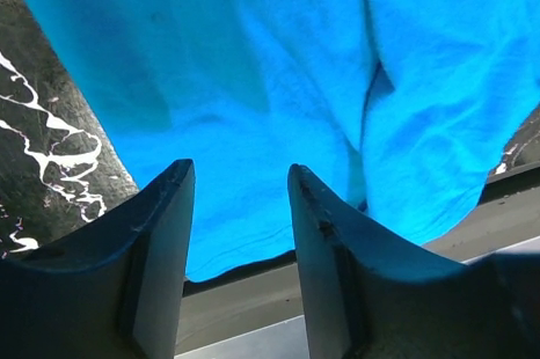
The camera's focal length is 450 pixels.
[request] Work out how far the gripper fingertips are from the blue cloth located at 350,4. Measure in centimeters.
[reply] 6.3
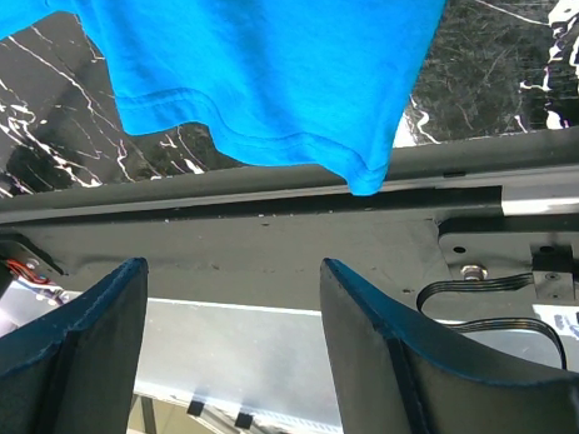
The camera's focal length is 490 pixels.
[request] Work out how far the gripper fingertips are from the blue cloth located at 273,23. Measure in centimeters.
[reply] 10.4
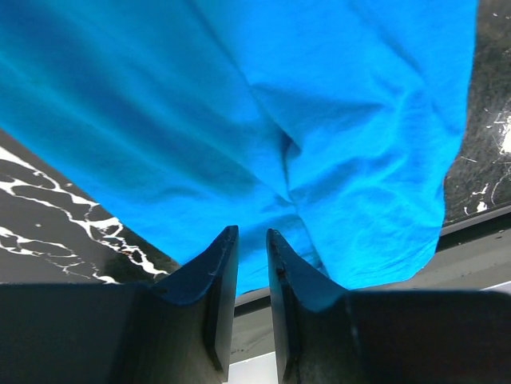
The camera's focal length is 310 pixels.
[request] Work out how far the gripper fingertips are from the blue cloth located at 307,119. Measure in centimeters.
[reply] 5.9
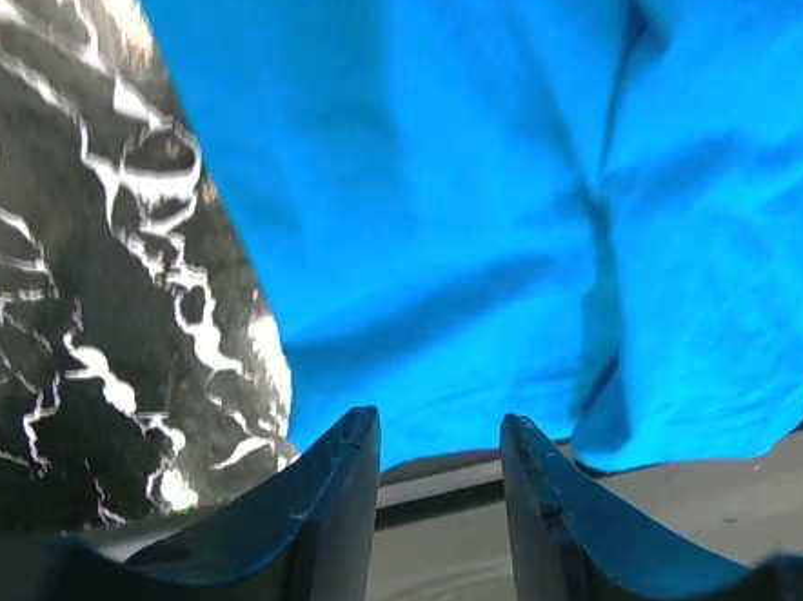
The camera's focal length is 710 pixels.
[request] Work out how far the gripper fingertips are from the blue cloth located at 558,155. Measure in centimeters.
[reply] 7.5
